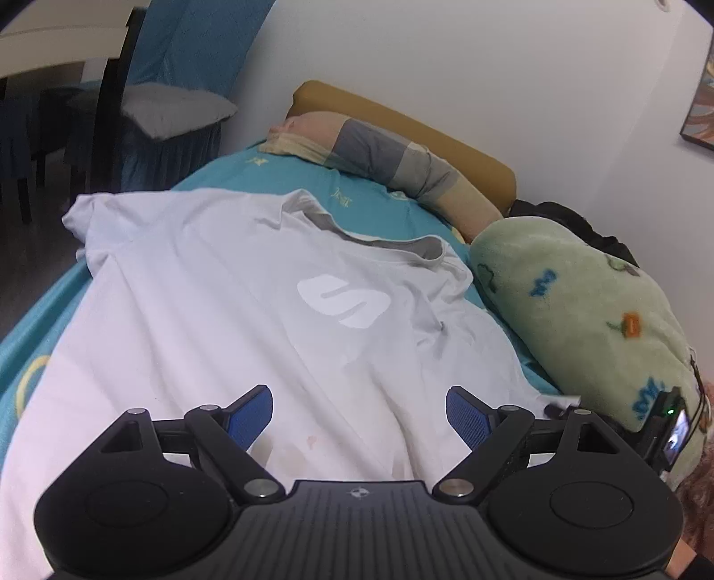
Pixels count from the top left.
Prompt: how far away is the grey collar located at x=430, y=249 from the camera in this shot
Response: 0.467 metres, roughly.

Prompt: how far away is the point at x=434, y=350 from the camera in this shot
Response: 0.332 metres, roughly.

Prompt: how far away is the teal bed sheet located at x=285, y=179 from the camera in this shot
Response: 0.588 metres, roughly.

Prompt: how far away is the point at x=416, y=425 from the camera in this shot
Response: 0.243 metres, roughly.

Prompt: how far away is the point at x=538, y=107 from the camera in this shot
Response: 0.930 metres, roughly.

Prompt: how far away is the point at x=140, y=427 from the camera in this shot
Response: 0.076 metres, roughly.

